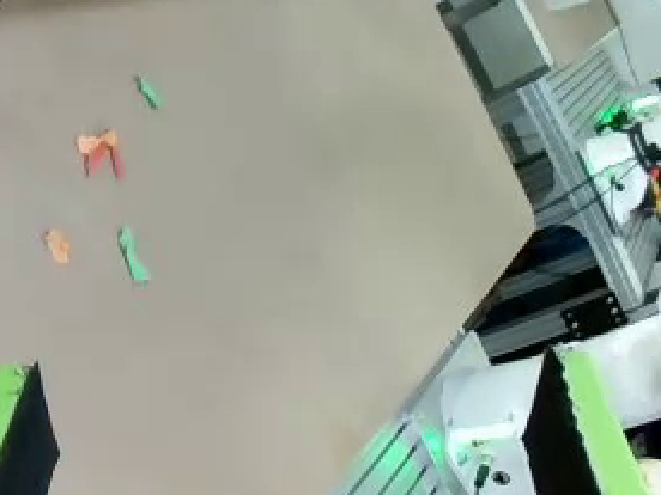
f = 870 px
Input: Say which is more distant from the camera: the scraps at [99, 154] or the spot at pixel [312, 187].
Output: spot at pixel [312, 187]
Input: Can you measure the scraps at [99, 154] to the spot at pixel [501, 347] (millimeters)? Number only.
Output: 1838
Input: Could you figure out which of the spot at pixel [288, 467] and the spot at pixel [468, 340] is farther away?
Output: spot at pixel [468, 340]
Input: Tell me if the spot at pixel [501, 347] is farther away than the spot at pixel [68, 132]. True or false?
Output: true
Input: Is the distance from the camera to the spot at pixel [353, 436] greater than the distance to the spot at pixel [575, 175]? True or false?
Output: false
